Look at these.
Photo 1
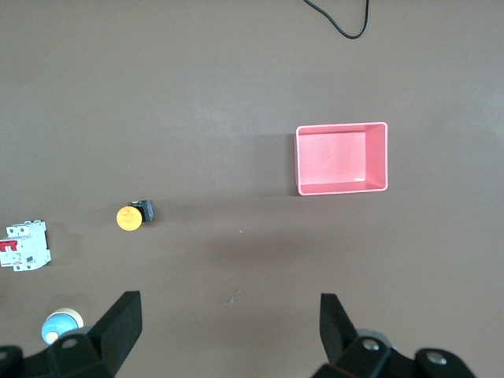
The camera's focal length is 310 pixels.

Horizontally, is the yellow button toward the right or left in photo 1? Left.
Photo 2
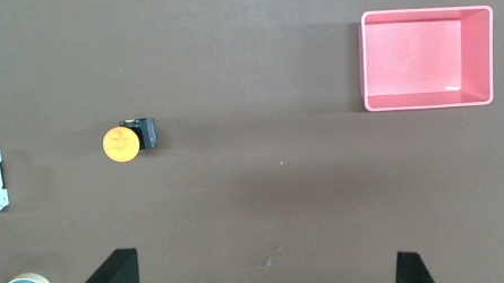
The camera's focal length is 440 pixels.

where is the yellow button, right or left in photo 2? Left.
